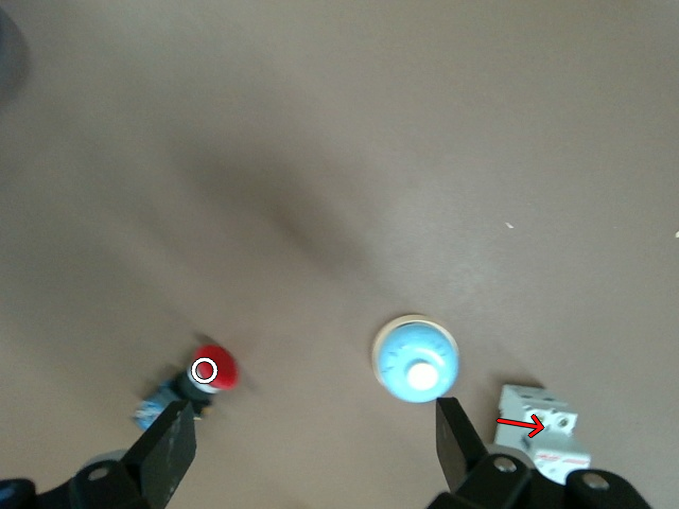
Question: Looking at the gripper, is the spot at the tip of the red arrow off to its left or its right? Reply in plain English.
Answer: Right, judging by the image.

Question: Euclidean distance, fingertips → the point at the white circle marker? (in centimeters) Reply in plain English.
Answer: Estimated at 16.0 cm.

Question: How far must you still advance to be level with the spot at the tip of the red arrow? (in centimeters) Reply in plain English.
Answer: 10.6 cm more.

